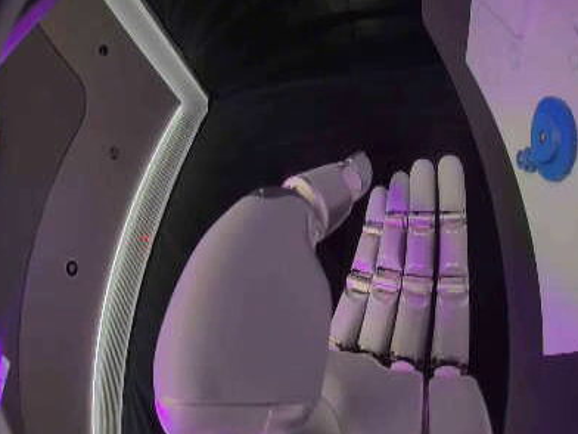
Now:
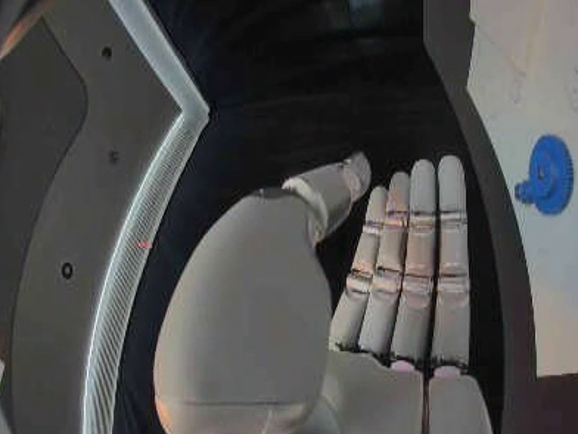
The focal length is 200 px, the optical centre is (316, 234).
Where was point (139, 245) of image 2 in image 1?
[141, 241]
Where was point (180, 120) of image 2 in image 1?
[179, 112]
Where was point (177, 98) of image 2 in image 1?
[175, 90]
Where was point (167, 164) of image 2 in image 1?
[167, 157]
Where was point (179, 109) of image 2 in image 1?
[177, 102]
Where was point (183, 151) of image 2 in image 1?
[183, 143]
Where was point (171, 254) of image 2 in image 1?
[174, 246]
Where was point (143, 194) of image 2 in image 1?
[145, 188]
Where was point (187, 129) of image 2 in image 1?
[187, 120]
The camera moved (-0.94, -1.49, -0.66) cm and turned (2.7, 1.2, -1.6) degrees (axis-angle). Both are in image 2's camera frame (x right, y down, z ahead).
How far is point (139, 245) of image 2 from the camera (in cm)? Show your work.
In image 1: (141, 241)
Lens distortion: too large to triangulate
Estimated depth ≈ 104.0 cm
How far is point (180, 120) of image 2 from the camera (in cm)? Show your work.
In image 1: (179, 112)
Lens distortion: too large to triangulate
Estimated depth ≈ 128.1 cm
